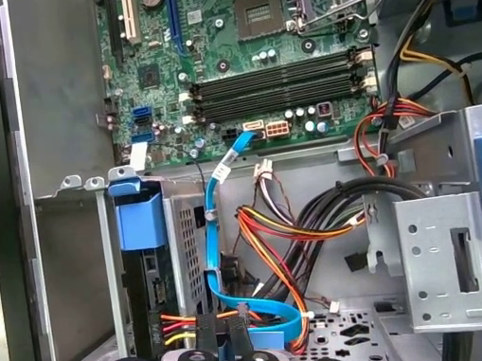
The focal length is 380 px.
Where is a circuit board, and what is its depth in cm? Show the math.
Position in the image: (233, 31)
Edges: (103, 64), (369, 34)
Span in pixels = sqrt((369 - 103)^2 + (64 - 34)^2) = 268 px
Real span ≈ 24.3 cm
Distance = focal length * real span / span in pixels = 380 * 24.3 / 268 = 34.5 cm
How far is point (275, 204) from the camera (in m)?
0.31
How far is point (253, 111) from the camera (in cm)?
32.8
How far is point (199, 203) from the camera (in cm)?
28.4
